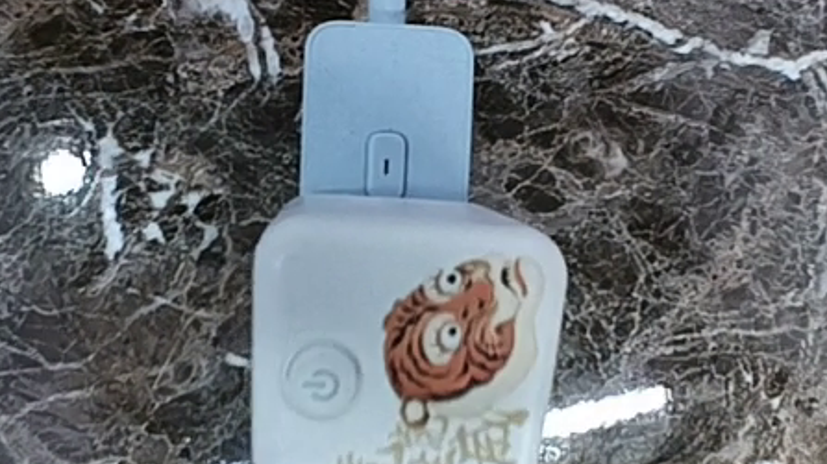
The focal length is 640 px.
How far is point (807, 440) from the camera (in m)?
0.216
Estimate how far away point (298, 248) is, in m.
0.107
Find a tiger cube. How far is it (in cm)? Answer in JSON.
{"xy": [406, 315], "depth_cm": 10.9}
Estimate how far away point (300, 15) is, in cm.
17.3
